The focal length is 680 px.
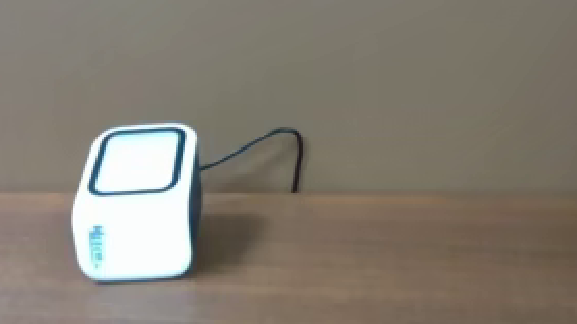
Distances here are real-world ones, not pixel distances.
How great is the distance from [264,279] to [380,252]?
0.311 feet

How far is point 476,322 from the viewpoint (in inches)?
16.78

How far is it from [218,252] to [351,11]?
0.229 m

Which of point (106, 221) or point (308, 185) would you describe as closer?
point (106, 221)

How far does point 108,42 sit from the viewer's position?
0.630m

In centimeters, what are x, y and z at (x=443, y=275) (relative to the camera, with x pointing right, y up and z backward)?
(11.3, -8.3, -48.4)

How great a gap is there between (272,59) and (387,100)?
0.352 ft

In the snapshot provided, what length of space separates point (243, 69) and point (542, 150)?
0.899 ft

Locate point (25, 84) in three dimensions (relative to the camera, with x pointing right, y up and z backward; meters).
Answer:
(-0.253, 0.074, -0.664)

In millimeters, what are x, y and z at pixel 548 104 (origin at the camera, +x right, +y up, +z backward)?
(222, 48, -570)

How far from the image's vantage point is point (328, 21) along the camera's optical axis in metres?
0.582

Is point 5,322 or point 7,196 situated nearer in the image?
point 5,322

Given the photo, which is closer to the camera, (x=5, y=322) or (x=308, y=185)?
(x=5, y=322)

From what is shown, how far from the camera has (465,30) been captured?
0.561 m

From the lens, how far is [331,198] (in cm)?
62.6

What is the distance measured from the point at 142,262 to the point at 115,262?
0.020 m

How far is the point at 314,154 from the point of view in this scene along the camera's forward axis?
0.632 m

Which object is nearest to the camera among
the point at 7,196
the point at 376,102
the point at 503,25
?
the point at 503,25

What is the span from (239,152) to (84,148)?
161mm

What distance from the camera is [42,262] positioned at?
554mm

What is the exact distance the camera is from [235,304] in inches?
18.56

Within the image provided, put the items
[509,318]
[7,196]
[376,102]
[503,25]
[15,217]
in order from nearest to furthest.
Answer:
[509,318], [503,25], [376,102], [15,217], [7,196]

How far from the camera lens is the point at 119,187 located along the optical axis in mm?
517
